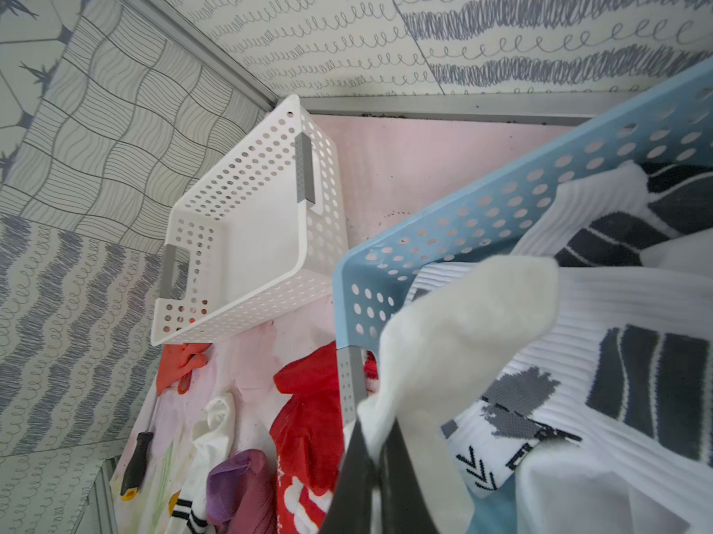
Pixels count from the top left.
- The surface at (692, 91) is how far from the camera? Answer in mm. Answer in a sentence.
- It's about 128 mm away.
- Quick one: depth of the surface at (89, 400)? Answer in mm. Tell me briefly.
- 557 mm, roughly.
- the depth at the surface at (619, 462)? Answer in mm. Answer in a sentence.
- The surface at (619, 462) sits about 121 mm away.
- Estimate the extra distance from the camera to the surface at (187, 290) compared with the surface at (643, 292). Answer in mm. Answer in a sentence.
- I'd say 334 mm.
